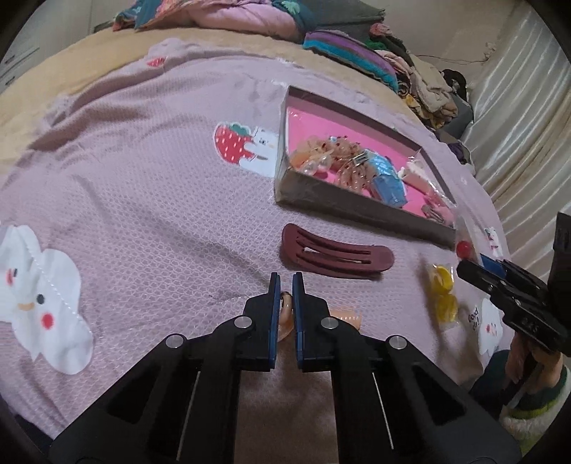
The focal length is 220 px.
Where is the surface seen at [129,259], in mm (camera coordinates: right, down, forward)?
(-108, 22, 124)

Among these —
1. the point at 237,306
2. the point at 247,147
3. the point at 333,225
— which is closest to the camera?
the point at 237,306

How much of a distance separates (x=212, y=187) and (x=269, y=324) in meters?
0.140

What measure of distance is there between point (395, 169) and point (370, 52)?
1.069m

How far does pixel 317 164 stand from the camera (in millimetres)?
228

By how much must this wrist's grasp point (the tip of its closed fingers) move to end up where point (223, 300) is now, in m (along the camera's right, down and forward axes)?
(-0.040, 0.013, 0.005)

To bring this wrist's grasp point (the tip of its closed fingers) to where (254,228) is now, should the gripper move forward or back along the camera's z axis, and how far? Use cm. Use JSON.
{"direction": "forward", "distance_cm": 4.5}

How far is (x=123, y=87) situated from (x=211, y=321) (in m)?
0.328

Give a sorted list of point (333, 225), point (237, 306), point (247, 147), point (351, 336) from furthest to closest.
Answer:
1. point (247, 147)
2. point (333, 225)
3. point (237, 306)
4. point (351, 336)

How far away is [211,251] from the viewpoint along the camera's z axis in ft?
0.490

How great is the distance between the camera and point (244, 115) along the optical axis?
0.259 meters

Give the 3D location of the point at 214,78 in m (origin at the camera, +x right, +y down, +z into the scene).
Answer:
(-0.115, -0.243, 0.284)

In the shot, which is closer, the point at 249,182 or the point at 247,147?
the point at 249,182

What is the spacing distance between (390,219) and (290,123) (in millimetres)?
193

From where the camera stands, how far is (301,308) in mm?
87

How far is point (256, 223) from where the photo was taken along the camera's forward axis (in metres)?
0.178

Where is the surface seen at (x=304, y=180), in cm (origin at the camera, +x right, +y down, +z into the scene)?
(1.6, -3.9, 18.0)

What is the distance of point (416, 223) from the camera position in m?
0.220

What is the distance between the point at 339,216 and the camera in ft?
0.711

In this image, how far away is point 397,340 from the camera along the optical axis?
2.49 inches

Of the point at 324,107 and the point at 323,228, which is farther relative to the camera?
the point at 324,107

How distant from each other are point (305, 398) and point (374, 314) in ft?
0.301

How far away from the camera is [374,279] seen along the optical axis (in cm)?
18.8

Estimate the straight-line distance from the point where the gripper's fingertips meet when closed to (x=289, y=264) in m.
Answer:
0.036

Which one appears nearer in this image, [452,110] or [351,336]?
[351,336]

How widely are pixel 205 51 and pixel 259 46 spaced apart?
0.408 metres

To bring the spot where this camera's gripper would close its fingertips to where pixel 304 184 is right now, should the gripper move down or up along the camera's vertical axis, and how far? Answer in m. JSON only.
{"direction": "up", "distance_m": 0.071}
